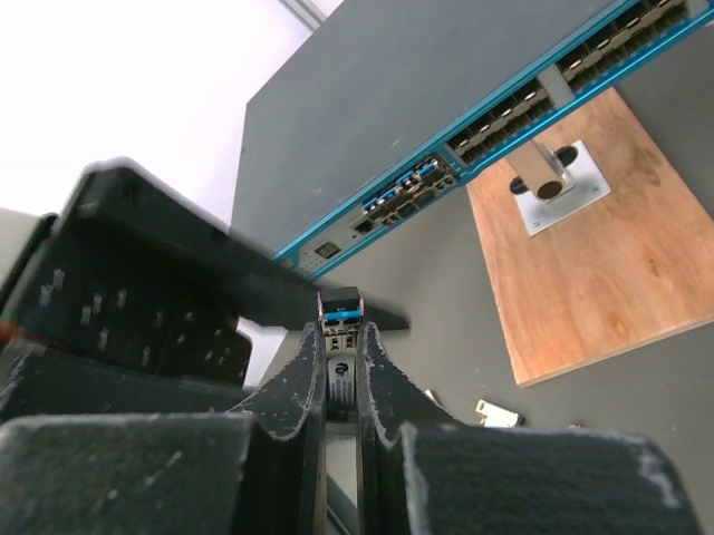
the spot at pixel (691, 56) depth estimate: 488 mm
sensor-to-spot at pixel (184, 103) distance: 756 mm
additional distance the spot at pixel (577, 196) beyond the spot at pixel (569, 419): 92 mm
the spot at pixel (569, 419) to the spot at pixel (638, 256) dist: 174 mm
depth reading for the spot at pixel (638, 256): 428 mm
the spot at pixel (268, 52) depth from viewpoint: 811 mm
